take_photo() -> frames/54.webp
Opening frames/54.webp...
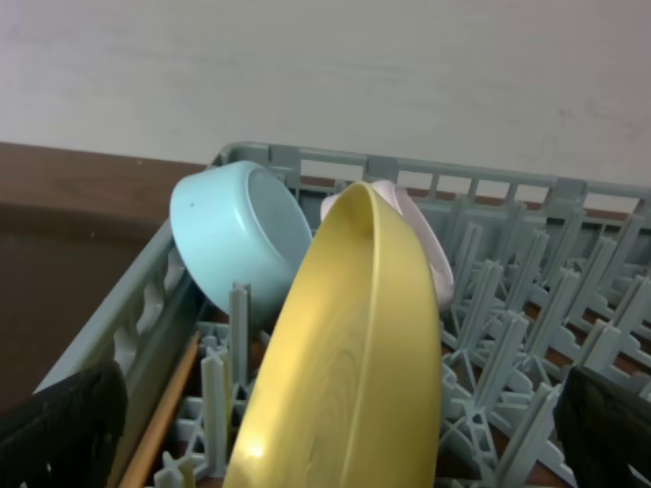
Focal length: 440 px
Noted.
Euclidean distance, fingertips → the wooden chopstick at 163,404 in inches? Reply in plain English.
The wooden chopstick at 163,404 is 7.7 inches away.

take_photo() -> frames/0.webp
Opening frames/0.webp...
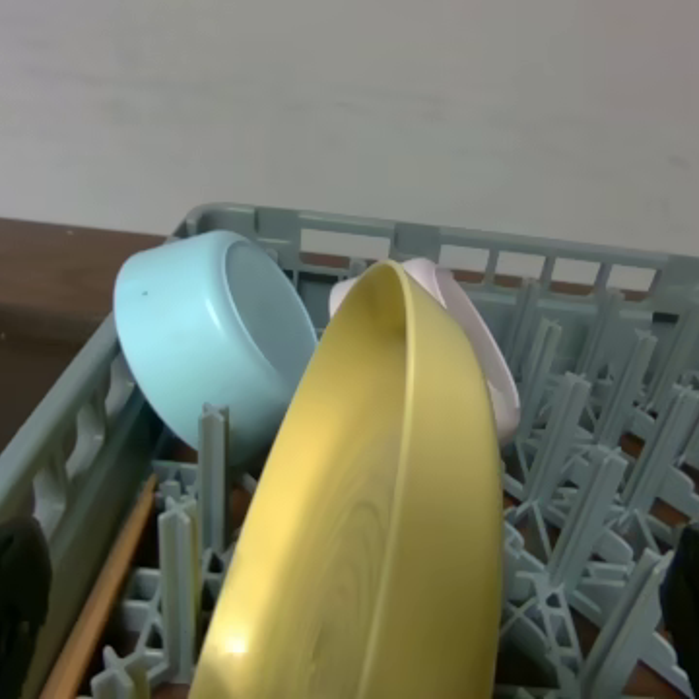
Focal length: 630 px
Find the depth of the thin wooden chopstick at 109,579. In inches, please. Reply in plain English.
10.0 inches from the camera.

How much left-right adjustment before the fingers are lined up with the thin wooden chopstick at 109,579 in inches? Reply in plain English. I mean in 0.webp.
My estimate is 3.9 inches left.

